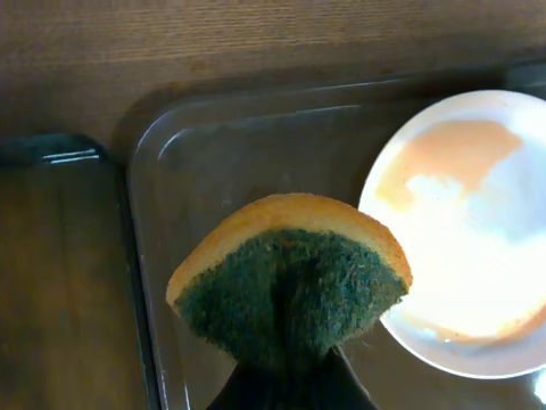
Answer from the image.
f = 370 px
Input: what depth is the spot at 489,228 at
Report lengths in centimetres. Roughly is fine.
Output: The camera is 25 centimetres from the spot at 489,228.
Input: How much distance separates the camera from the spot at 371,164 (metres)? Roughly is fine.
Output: About 0.25 metres from the camera.
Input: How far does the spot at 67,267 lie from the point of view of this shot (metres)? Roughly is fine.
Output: 0.25 metres.
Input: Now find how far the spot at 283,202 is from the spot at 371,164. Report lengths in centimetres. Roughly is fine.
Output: Approximately 18 centimetres.
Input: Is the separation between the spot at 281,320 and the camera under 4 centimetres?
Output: No
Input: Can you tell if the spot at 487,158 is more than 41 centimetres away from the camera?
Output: No
